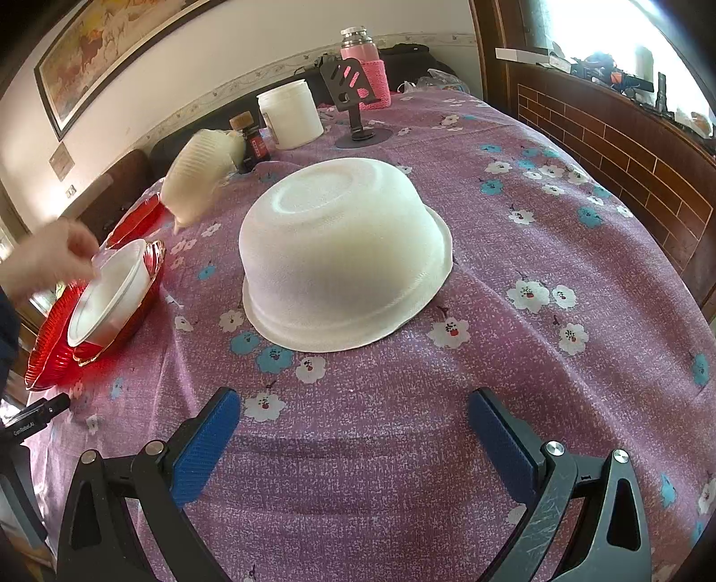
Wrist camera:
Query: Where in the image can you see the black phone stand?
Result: column 354, row 104
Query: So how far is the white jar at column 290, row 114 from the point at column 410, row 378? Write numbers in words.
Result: Forty-one centimetres.
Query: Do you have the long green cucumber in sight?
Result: Nope.
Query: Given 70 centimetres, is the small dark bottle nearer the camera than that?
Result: Yep.
